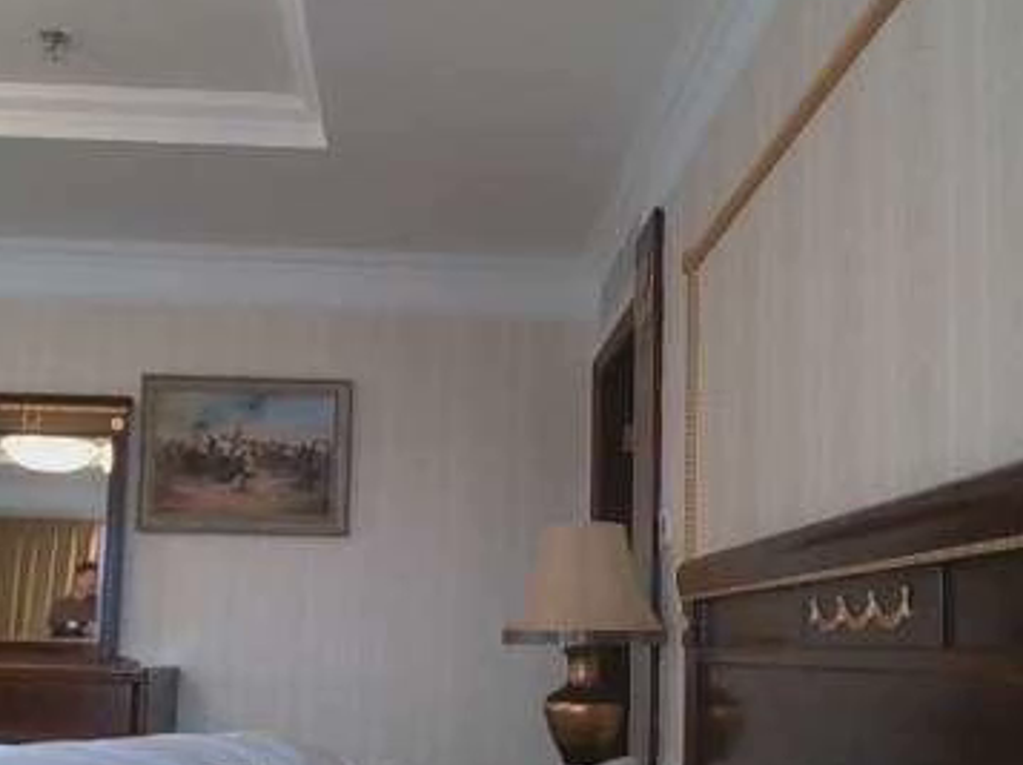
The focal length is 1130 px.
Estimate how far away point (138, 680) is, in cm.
355.5
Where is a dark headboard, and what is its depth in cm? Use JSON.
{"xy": [1015, 683], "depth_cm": 111.7}
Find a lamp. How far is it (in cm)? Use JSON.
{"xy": [583, 605], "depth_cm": 273.8}
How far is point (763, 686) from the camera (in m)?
1.93
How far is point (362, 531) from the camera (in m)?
4.05
